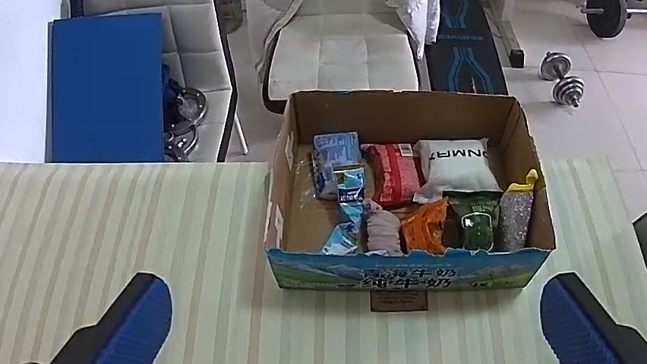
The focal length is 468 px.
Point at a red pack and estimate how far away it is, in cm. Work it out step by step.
Pixel: (389, 171)
Edges: (388, 144), (401, 206)
Size in pixels = √((401 - 388)² + (206 - 144)²) = 63 px
Real size ≈ 9.3 cm
Distance = focal length · real size / size in pixels = 468 · 9.3 / 63 = 69.1 cm
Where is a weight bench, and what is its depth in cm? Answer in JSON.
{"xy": [471, 51], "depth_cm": 173.2}
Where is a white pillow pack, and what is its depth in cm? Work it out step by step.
Pixel: (456, 162)
Edges: (422, 170), (489, 166)
Size in pixels = √((489 - 422)² + (170 - 166)²) = 67 px
Real size ≈ 9.2 cm
Distance = focal length · real size / size in pixels = 468 · 9.2 / 67 = 64.3 cm
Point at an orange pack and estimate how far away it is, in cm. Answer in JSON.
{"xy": [425, 224], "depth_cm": 56.6}
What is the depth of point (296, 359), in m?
0.514
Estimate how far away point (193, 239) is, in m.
0.617
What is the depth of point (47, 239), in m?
0.600
